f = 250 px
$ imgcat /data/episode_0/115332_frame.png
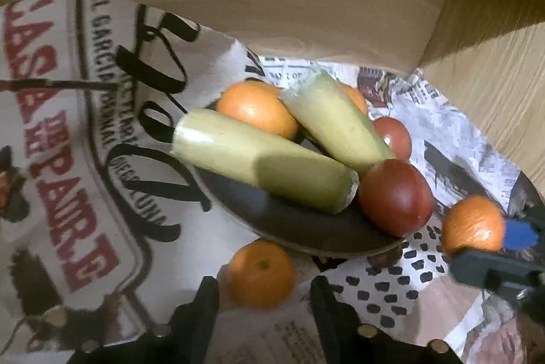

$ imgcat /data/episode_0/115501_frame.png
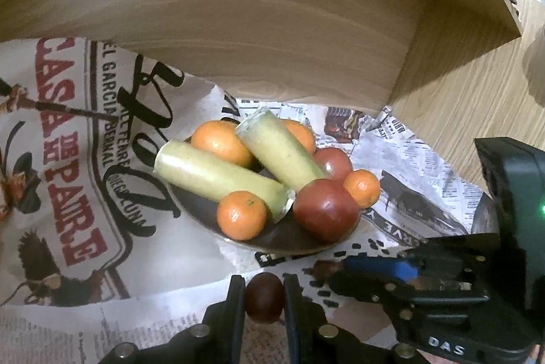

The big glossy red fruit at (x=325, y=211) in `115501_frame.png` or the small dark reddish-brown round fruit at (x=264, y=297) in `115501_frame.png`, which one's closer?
the small dark reddish-brown round fruit
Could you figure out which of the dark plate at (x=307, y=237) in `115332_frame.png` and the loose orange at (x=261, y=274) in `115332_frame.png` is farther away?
the dark plate
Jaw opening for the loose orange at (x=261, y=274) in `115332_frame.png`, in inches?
1.3in
